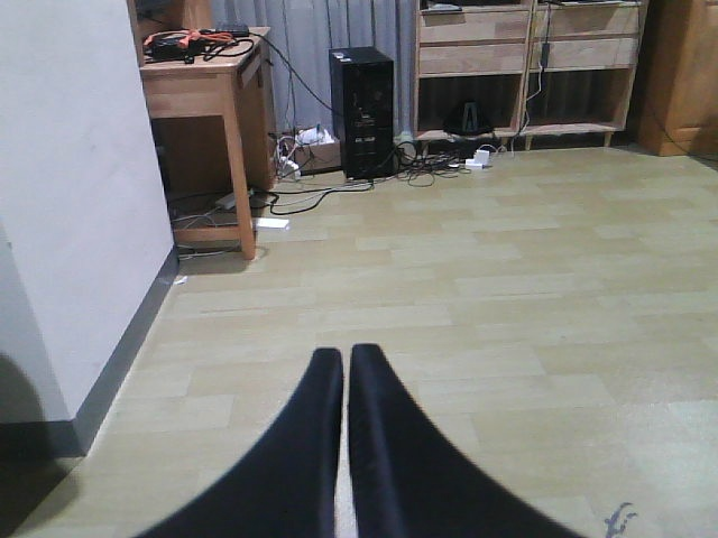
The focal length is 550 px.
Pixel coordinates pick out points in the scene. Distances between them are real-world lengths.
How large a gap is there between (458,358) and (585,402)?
0.333 metres

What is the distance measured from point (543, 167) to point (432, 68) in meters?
0.781

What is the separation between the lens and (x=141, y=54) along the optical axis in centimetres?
181.4

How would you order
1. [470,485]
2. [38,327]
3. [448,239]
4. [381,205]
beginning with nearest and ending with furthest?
1. [470,485]
2. [38,327]
3. [448,239]
4. [381,205]

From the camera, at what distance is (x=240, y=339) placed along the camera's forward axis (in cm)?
168.3

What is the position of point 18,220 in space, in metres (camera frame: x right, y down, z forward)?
(-0.630, -0.048, 1.085)

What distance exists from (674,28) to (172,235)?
2.613 m

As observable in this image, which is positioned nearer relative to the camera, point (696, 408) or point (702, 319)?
point (696, 408)

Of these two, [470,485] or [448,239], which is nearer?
[470,485]

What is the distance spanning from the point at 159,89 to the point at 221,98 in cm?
19.8

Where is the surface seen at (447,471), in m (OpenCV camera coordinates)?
(0.013, 0.029, 0.072)

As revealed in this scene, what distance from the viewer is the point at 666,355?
60.56 inches

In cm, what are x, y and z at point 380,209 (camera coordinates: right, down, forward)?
(16.0, -16.5, 253.3)

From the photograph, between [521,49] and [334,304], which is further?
[521,49]

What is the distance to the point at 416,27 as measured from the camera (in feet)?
9.334

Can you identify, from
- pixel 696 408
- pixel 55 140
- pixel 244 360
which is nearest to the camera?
pixel 55 140

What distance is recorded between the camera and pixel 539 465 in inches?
48.09

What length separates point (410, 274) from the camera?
6.542 feet

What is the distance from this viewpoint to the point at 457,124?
3139 millimetres

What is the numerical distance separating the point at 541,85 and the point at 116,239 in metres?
2.636

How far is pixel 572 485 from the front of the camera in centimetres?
117.2

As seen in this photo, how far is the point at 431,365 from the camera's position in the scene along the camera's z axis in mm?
1532

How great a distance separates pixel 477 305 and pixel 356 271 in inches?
17.95
